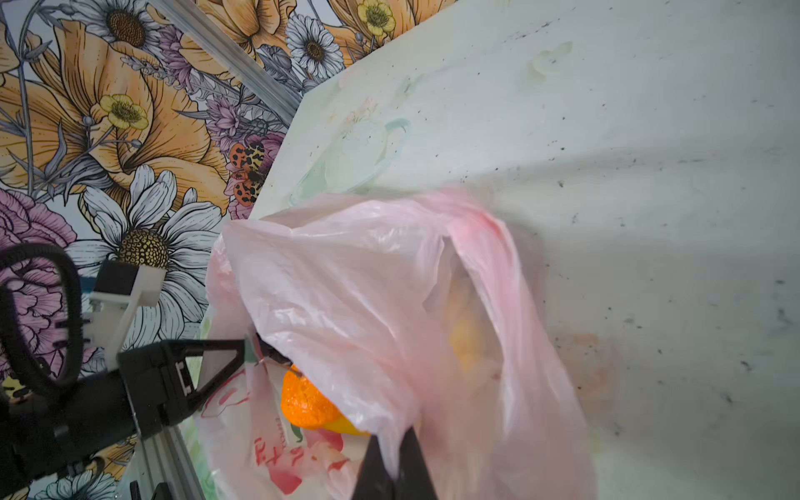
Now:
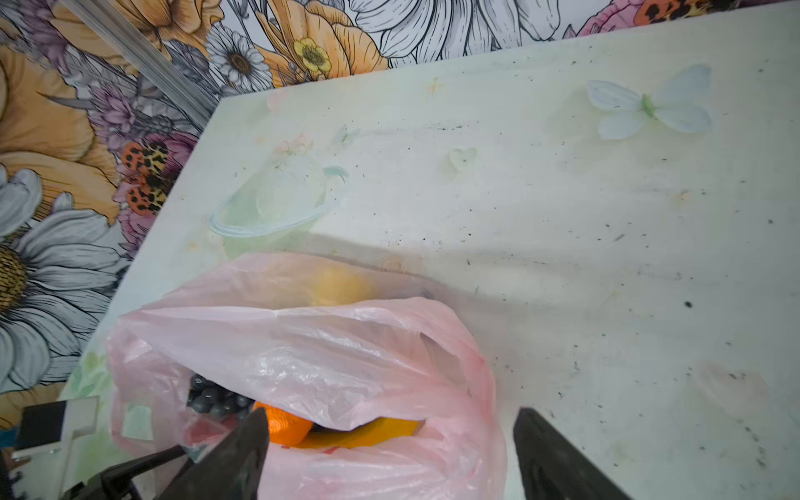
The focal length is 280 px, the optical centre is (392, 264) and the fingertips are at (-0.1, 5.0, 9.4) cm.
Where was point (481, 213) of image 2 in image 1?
[579, 117]
